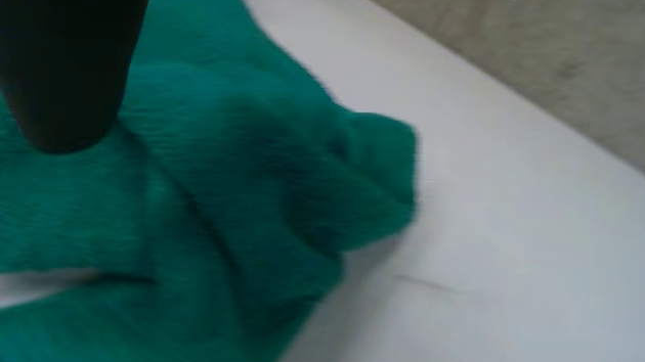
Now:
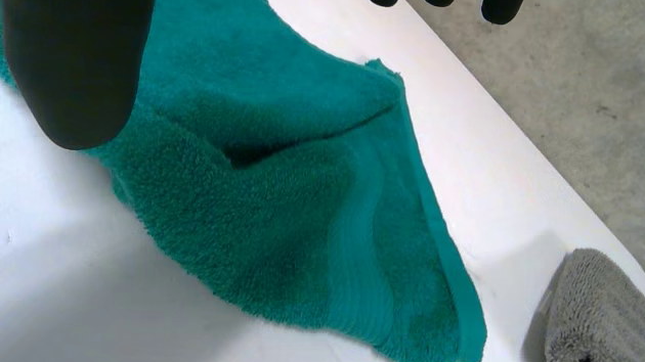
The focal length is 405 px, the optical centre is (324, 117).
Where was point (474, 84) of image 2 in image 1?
[570, 132]
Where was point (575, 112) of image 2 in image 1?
out of view
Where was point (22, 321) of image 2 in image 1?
out of view
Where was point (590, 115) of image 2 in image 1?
out of view
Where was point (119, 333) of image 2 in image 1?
out of view
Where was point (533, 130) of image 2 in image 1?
out of view
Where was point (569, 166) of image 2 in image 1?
out of view
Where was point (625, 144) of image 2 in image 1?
out of view
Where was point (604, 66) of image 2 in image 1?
out of view
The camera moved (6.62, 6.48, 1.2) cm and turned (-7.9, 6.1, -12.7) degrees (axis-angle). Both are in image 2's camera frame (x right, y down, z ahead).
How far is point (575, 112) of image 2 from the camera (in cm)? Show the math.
In image 1: out of view, so can't triangulate
Depth ≈ 60.1 cm
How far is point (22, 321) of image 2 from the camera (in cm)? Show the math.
In image 1: out of view, so can't triangulate
Depth ≈ 15.0 cm
